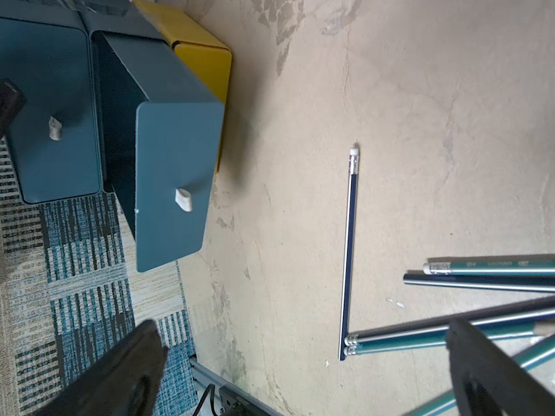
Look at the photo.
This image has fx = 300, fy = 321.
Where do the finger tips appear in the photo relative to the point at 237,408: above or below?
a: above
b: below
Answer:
a
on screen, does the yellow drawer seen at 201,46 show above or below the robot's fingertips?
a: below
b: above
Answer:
b
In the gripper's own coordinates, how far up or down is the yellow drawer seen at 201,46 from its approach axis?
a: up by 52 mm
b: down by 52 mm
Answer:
a
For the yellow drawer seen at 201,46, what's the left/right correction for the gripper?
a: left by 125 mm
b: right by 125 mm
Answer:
a
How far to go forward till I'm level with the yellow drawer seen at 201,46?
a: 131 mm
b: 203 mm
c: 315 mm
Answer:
c
